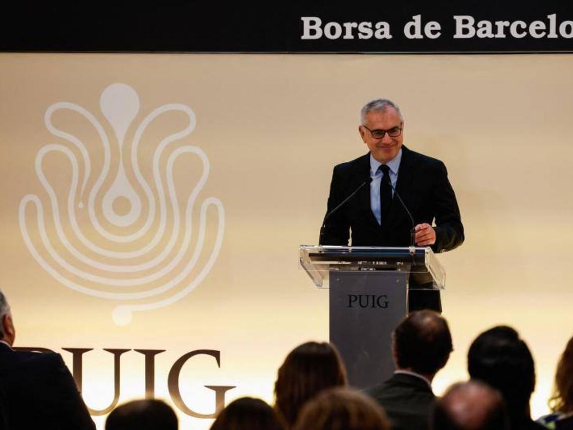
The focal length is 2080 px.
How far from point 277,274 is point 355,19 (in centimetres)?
162

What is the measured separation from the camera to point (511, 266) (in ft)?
40.7

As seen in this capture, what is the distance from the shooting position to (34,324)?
42.6 ft

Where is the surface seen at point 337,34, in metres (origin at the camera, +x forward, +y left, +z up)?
(12.47, -0.31, 1.08)

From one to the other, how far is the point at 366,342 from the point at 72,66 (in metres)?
4.88

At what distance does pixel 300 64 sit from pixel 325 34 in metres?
0.28

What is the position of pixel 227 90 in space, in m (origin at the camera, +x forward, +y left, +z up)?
(12.77, 0.36, 0.76)

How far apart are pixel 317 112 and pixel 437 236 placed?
337 cm

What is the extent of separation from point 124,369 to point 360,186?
3.72m

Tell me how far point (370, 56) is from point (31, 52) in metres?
2.15

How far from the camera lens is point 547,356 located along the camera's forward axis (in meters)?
12.3

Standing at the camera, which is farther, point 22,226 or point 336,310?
point 22,226

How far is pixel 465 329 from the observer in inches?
488

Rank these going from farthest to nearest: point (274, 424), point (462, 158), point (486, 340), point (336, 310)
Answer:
point (462, 158) > point (336, 310) > point (486, 340) > point (274, 424)

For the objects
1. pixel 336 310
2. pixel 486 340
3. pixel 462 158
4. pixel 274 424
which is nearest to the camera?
pixel 274 424

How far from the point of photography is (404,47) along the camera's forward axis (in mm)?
12413

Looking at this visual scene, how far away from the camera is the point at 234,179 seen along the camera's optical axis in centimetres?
1277

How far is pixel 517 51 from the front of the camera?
12319mm

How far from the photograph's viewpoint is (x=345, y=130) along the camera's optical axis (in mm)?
12632

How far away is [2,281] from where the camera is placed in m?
13.0

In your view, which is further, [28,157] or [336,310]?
[28,157]

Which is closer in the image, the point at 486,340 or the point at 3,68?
the point at 486,340

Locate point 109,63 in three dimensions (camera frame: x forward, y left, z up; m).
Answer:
(12.89, 1.09, 0.93)
